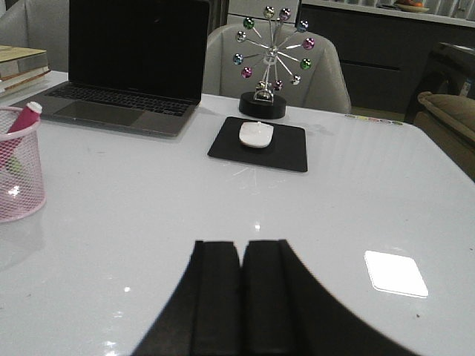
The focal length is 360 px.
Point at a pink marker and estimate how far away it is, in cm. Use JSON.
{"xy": [23, 118], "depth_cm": 37.7}
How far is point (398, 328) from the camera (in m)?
0.329
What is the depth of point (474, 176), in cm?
118.8
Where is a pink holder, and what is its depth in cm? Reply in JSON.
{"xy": [18, 170], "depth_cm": 37.6}
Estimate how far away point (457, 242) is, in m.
0.461
